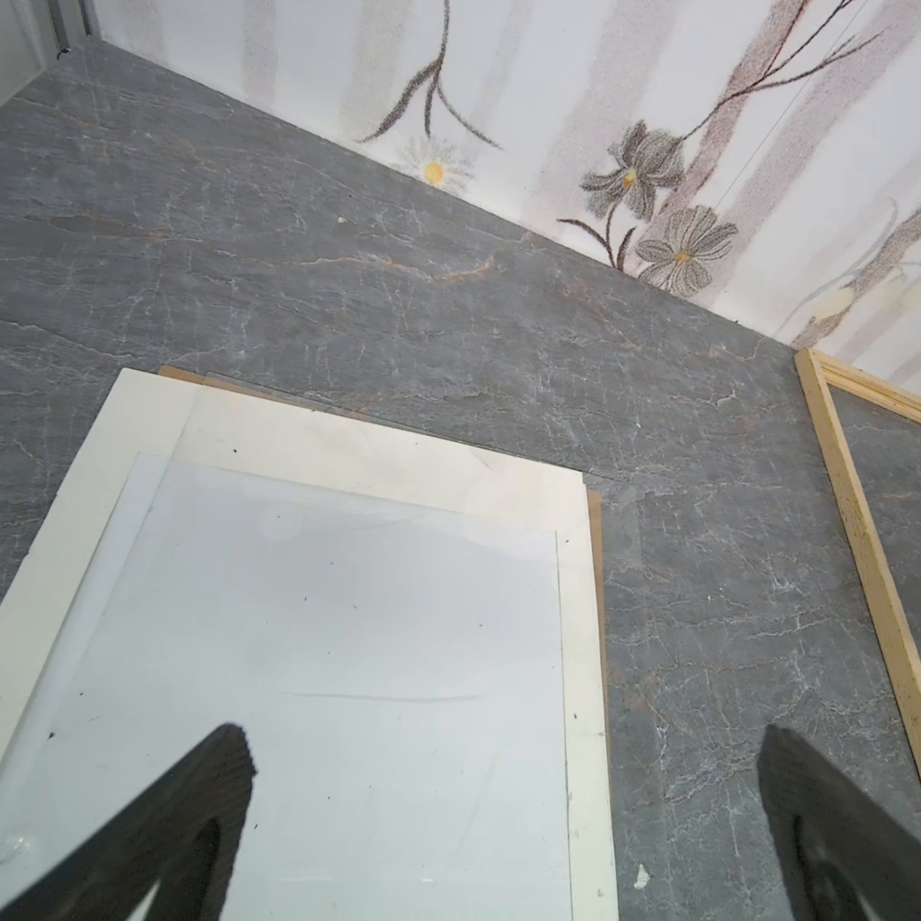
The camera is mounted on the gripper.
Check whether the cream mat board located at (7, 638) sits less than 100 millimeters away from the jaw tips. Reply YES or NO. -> NO
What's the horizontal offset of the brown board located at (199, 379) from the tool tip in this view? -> left by 184 millimeters
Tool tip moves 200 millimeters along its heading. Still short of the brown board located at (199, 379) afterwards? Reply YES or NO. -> YES
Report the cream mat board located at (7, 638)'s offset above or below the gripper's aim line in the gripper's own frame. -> down by 80 millimeters
